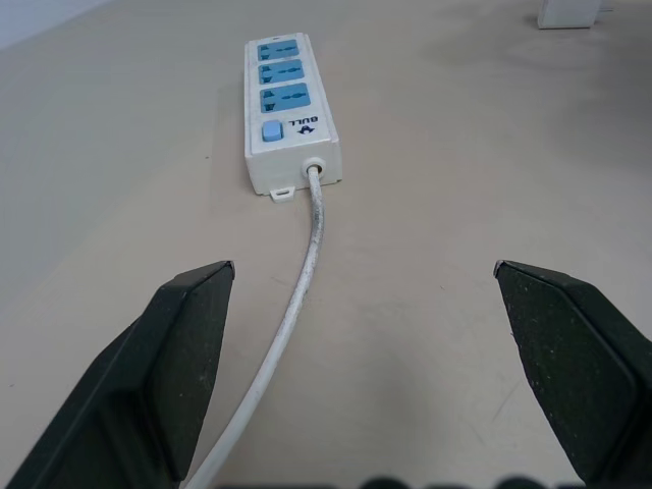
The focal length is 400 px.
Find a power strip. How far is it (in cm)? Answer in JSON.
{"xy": [290, 134], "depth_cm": 23.5}
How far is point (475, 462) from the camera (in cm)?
14.5
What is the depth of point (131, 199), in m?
0.26
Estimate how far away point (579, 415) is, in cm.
7.1
